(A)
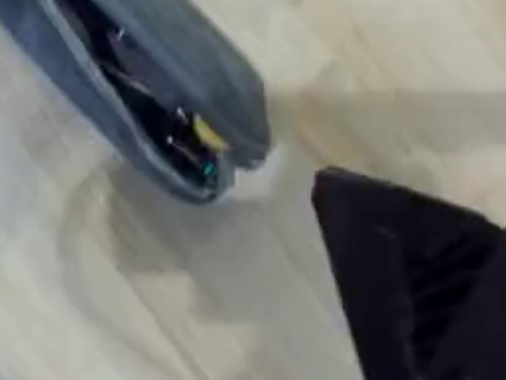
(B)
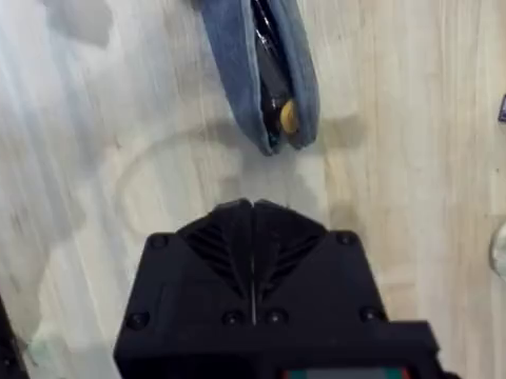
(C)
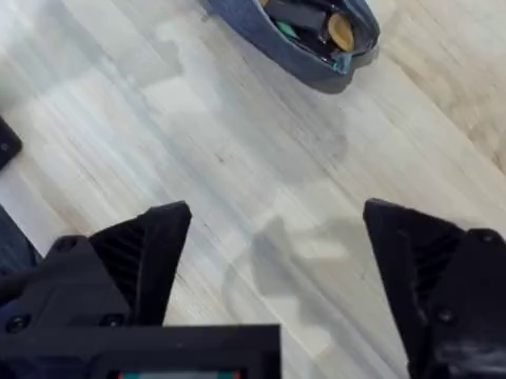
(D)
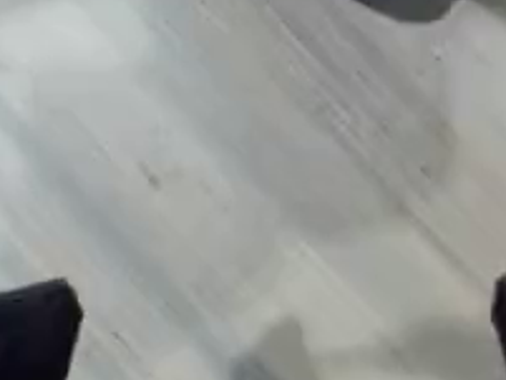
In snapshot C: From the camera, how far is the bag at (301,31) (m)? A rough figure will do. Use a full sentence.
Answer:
The camera depth at the bag at (301,31) is 0.40 m.
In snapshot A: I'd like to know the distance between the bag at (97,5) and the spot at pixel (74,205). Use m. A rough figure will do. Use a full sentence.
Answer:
Going straight from the bag at (97,5) to the spot at pixel (74,205) covers 0.14 m.
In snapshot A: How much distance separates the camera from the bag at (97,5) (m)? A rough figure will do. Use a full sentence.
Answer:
The depth of the bag at (97,5) is 0.34 m.
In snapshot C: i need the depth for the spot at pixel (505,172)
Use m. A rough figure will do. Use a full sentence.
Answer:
The picture puts the spot at pixel (505,172) at a depth of 0.38 m.
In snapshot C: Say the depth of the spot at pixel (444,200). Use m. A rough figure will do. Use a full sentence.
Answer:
Along the camera's viewing axis, the spot at pixel (444,200) is 0.40 m out.
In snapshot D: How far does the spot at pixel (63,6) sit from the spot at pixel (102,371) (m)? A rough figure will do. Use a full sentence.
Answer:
Measured in 3D, the distance from the spot at pixel (102,371) to the spot at pixel (63,6) is 0.18 m.
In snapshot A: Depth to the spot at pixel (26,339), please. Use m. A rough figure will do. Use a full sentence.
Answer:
Relative to the camera, the spot at pixel (26,339) sits at a depth of 0.44 m.
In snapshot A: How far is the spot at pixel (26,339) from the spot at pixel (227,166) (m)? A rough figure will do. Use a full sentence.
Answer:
The real-world distance between the spot at pixel (26,339) and the spot at pixel (227,166) is approximately 0.17 m.
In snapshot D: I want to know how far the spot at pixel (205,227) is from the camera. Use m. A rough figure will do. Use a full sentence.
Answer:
The camera is separated from the spot at pixel (205,227) by 0.43 m.
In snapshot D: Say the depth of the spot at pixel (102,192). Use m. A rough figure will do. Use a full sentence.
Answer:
The range from the camera to the spot at pixel (102,192) is 0.44 m.
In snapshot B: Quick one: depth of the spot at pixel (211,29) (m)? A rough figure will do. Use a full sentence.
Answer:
From the lens, the spot at pixel (211,29) is about 0.36 m away.
